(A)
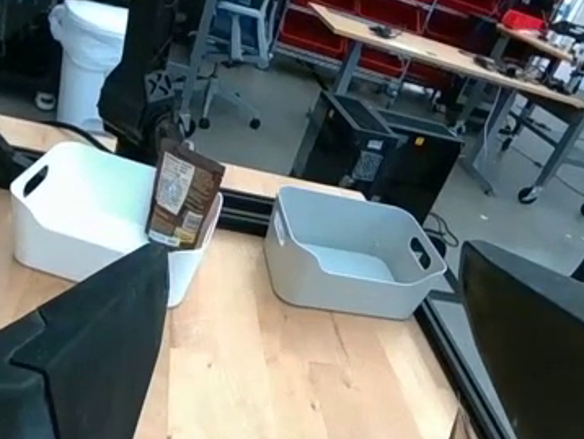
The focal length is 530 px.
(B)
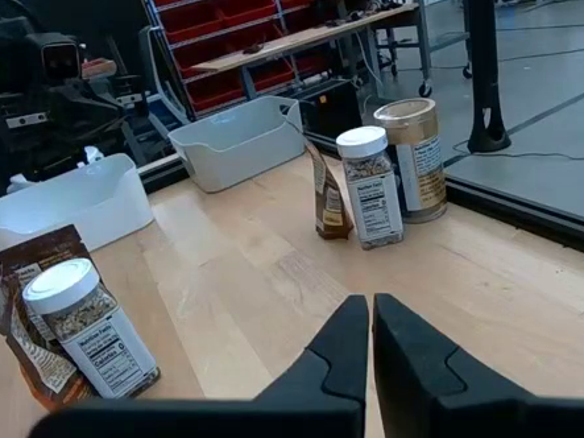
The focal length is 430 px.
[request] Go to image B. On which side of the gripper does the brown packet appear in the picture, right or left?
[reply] Left.
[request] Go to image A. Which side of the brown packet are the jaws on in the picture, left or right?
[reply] Right.
